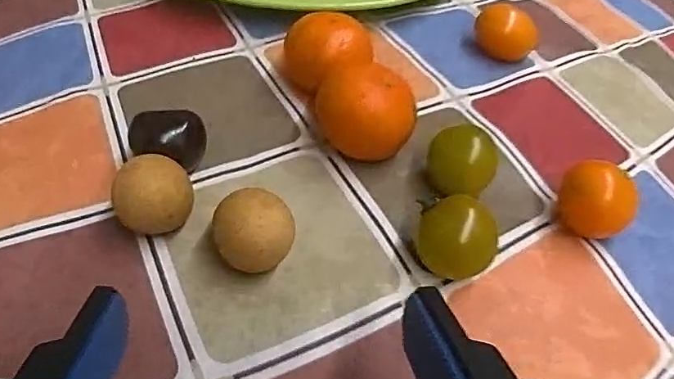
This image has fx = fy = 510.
- If the robot collected items in top-down order as shown in the photo, which of the green tomato seen at (455, 244) or the small orange seen at (364, 107) would be collected later?
[A] the small orange
[B] the green tomato
- B
- Ignoring the half of the frame that the green tomato seen at (455, 244) is missing from, which half remains to look at, right or left?
[A] left
[B] right
- B
